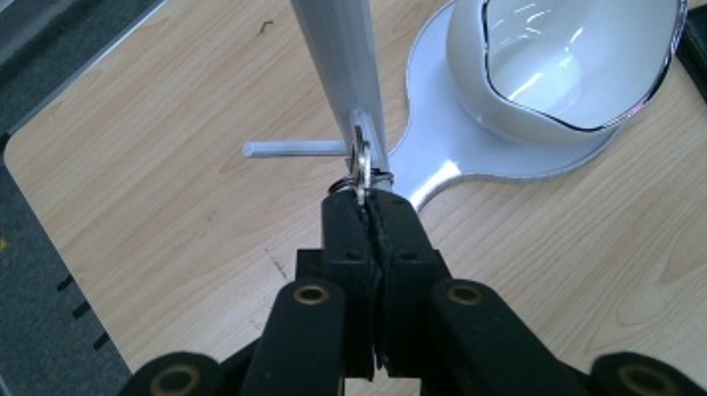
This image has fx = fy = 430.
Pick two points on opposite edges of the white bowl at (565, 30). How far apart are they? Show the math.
True size ≈ 13.3 cm
Edge pixels: (448, 54), (672, 54)
Apparent size = 672 − 448 = 224 px
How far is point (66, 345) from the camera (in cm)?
107.3
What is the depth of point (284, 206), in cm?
35.7
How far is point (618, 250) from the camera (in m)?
0.305
